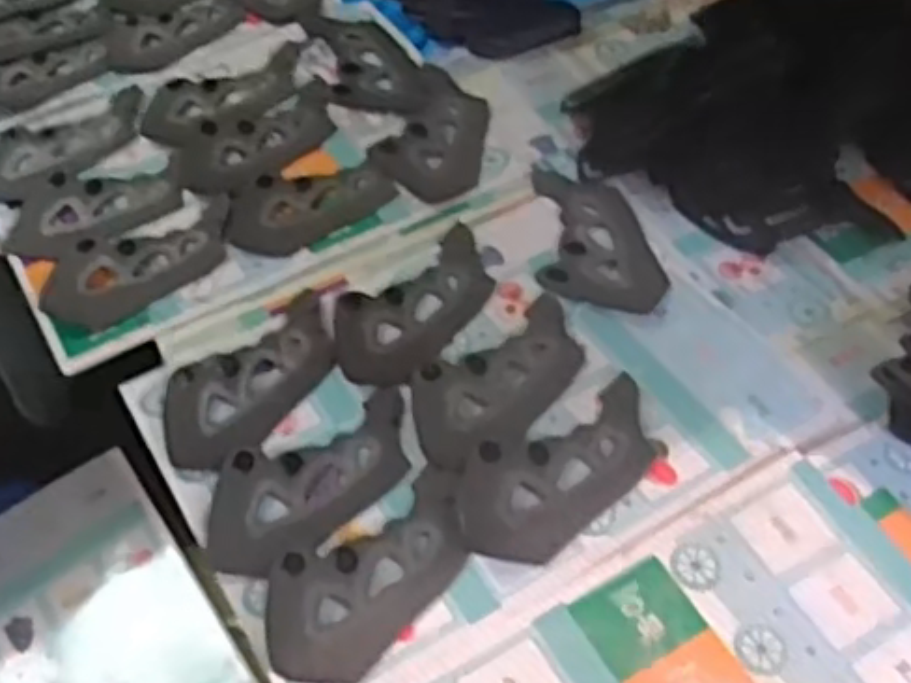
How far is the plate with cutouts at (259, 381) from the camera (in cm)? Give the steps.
Endpoints: (164, 439), (331, 339)
True size ≈ 17.9 cm
Size in the image = √((331 - 164)² + (439 - 339)²) = 195 px
Focal length ≈ 1110 px
Depth = focal length × true size / size in the image = 1110 × 17.9 / 195 = 101.9 cm
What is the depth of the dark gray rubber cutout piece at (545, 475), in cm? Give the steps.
Endpoints: (464, 540), (656, 443)
True size ≈ 18.3 cm
Size in the image = √((656 - 464)² + (540 - 443)²) = 215 px
Depth = focal length × true size / size in the image = 1110 × 18.3 / 215 = 94.5 cm
